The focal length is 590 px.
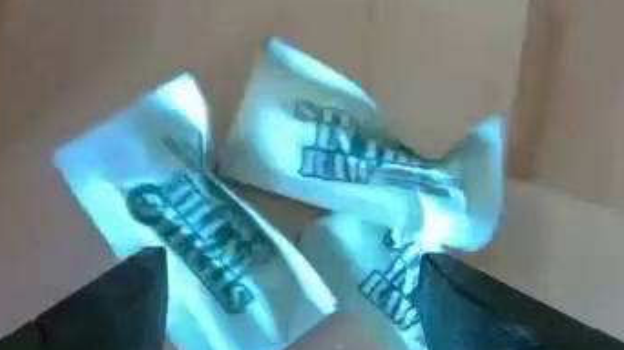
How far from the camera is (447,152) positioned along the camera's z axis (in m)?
0.151

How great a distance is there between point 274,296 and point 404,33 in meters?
0.073

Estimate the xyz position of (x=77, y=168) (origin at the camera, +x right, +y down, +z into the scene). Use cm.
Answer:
(-4.9, -0.1, 12.0)

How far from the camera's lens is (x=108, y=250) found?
0.121m

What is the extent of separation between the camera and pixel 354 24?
14.8cm

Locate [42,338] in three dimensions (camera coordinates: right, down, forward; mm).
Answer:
(-33, 20, 68)

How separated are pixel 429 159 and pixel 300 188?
0.034 meters

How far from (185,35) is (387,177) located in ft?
0.184

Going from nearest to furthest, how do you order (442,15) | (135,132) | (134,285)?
1. (134,285)
2. (135,132)
3. (442,15)

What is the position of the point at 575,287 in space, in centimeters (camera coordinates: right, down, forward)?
(6.7, 2.9, 16.0)

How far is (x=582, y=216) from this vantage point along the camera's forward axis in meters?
0.163

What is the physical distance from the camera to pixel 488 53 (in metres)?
0.160

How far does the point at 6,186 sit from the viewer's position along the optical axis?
116 mm

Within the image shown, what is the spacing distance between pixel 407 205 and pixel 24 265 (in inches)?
3.30

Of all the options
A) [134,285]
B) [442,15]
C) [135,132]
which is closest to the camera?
[134,285]

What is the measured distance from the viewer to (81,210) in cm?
12.0

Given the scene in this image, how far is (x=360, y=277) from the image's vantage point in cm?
13.6

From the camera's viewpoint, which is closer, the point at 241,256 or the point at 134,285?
the point at 134,285

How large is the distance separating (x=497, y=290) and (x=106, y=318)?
0.186 ft

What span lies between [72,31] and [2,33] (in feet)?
0.047

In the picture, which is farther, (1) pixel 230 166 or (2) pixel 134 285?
(1) pixel 230 166

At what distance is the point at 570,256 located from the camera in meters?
0.160

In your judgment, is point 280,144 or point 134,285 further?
point 280,144
